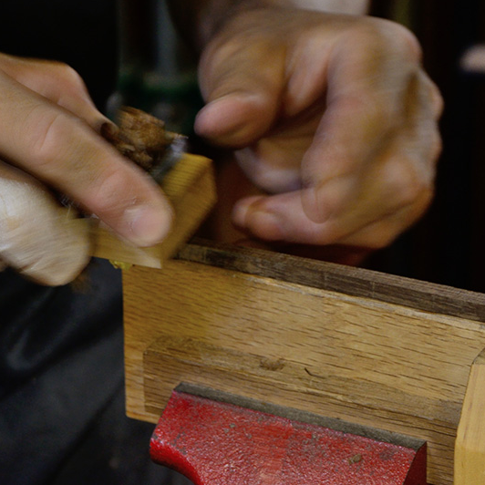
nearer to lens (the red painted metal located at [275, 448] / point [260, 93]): red painted metal located at [275, 448]
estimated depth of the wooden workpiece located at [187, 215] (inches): 20.8
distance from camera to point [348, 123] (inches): 23.3
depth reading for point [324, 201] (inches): 23.1
